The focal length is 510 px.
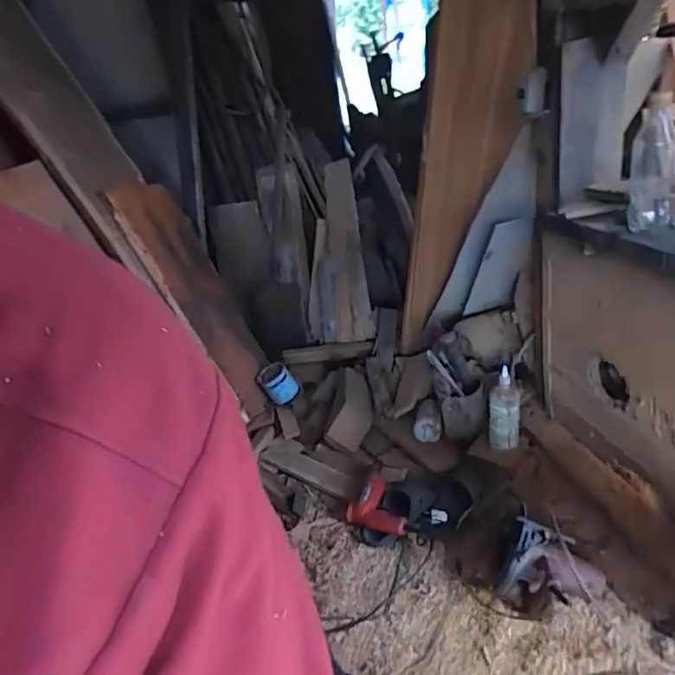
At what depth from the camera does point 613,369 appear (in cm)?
123.1

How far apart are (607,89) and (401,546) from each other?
1.289m

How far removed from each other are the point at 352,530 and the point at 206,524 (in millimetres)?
1409

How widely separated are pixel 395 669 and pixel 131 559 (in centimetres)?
120.4

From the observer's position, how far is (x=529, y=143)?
1.488m

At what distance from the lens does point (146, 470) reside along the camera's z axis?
0.158 m

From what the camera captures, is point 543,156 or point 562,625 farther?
point 543,156

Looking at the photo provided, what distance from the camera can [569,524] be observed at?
1346mm

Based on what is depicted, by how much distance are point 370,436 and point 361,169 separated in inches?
60.86

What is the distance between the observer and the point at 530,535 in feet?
3.735

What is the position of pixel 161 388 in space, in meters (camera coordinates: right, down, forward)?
(-0.060, 0.017, 0.171)

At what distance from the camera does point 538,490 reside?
145.2 cm

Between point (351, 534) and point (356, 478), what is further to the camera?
point (356, 478)

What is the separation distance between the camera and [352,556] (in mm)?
1399

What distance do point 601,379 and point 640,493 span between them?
314 millimetres

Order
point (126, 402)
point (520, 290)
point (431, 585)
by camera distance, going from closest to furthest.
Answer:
point (126, 402) < point (431, 585) < point (520, 290)

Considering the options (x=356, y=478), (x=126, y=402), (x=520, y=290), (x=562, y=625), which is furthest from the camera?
(x=520, y=290)

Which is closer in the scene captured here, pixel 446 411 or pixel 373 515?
pixel 373 515

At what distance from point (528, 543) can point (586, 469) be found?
1.402ft

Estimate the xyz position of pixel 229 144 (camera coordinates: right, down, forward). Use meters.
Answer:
(-0.571, -1.026, 2.686)

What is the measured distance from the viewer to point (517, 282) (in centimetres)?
186.4

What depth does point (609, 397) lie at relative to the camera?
128.6cm

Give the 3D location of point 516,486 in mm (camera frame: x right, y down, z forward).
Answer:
(522, 436, 1480)
